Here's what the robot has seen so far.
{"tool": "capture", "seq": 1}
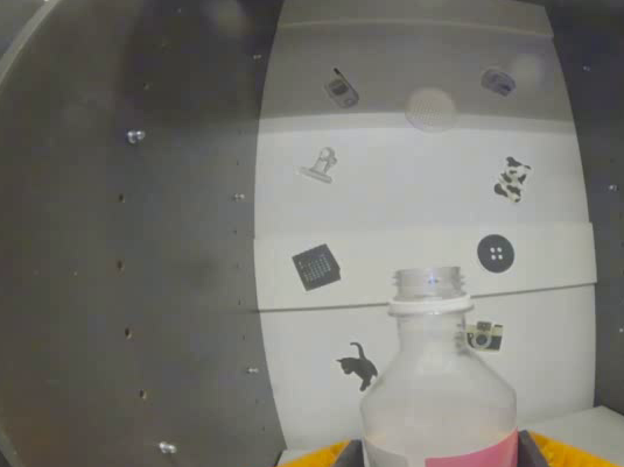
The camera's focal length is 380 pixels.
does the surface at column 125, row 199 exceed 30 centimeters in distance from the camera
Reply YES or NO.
NO

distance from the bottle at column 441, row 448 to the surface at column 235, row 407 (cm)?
roughly 21.8 centimeters

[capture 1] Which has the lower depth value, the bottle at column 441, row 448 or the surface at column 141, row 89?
the bottle at column 441, row 448

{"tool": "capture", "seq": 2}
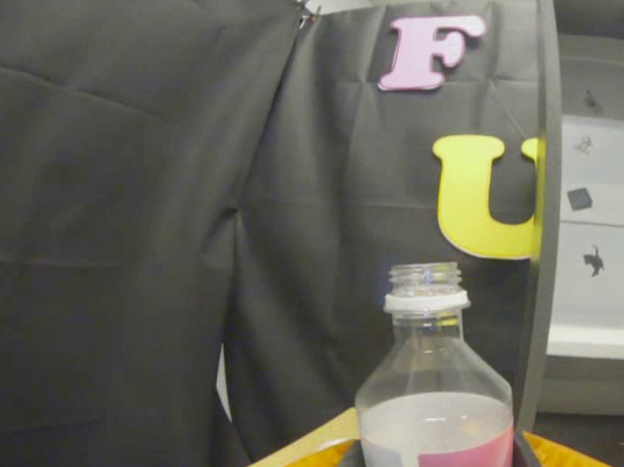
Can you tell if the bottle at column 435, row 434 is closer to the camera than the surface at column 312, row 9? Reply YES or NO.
YES

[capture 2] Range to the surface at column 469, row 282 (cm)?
roughly 74.3 centimeters

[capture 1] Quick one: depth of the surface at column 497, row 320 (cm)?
roughly 36.8 centimeters

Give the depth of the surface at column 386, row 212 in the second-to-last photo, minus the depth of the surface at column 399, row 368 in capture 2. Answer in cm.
29.2 centimeters

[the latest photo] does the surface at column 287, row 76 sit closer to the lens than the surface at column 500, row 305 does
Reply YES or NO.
NO

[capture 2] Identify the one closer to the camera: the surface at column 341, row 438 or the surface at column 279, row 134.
the surface at column 341, row 438

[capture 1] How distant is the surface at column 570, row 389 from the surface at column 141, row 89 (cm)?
roughly 53.2 centimeters

